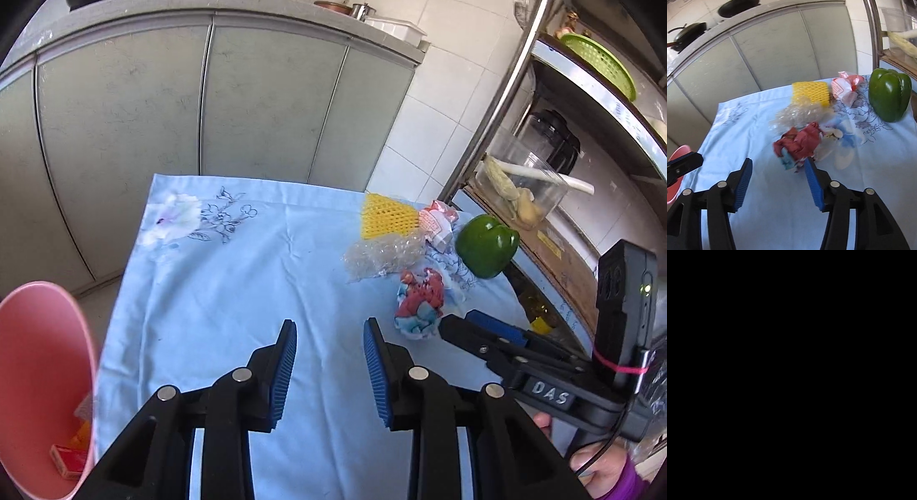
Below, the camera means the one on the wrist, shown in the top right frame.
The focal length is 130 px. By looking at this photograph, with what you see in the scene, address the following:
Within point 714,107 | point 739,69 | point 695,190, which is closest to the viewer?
point 695,190

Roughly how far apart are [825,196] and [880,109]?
7.04 inches

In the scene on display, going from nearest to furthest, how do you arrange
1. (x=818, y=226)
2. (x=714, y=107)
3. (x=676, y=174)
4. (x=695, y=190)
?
(x=676, y=174), (x=818, y=226), (x=695, y=190), (x=714, y=107)

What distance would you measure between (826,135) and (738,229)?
0.208m

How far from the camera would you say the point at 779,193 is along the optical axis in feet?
0.524

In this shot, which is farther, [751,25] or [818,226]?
[751,25]

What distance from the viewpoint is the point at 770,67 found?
0.644m

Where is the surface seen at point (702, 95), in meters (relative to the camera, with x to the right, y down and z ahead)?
(-0.503, -0.176, 0.569)

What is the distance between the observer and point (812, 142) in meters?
0.158

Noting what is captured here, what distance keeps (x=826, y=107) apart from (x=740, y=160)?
198mm

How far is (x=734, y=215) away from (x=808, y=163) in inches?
5.97

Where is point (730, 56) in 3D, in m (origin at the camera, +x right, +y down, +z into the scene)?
(-0.304, -0.356, 0.517)

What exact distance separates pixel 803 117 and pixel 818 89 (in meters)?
0.079

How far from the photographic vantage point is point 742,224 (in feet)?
0.436

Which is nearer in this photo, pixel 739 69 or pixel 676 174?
pixel 676 174

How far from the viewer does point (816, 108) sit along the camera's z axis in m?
0.201

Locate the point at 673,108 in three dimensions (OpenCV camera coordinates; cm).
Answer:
(-71.8, -11.1, 51.1)

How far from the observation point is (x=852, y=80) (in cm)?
21.5

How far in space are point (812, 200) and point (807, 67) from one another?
74.2cm

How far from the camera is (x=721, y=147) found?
25.7 centimetres

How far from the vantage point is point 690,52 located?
39.1cm

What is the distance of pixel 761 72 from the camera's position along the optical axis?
25.14 inches

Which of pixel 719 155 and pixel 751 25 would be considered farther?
pixel 751 25
